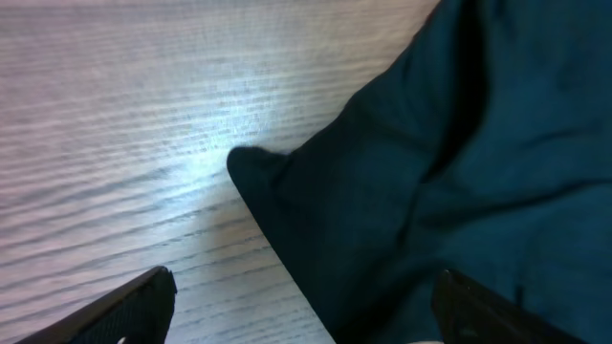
- the black fabric at pixel <451, 177> distance from lens (millimetres): 179
- lateral move to align with the black fabric at pixel <451, 177> (millimetres; use signs: + is right): 85
